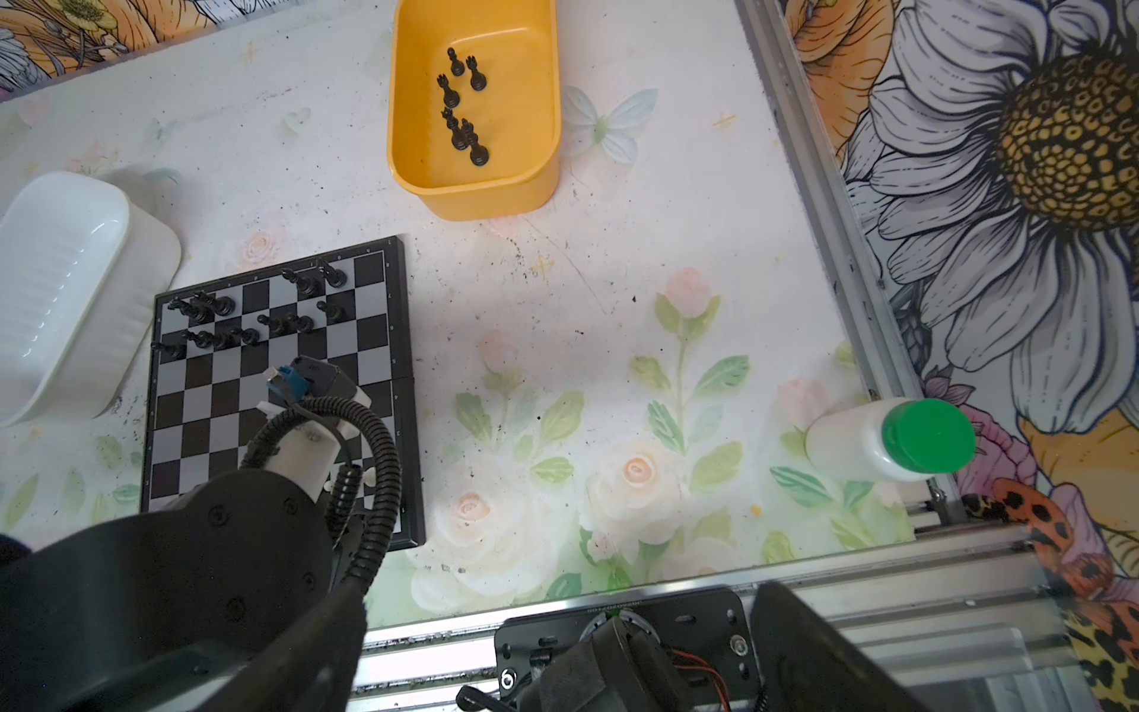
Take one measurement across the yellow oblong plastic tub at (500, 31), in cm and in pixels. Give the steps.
True size: about 17.3 cm
Edge pixels: (388, 110), (560, 110)
Size in pixels = 560 - 388 = 172 px
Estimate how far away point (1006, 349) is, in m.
0.292
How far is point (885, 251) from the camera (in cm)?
38.5
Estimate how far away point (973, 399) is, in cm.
32.3
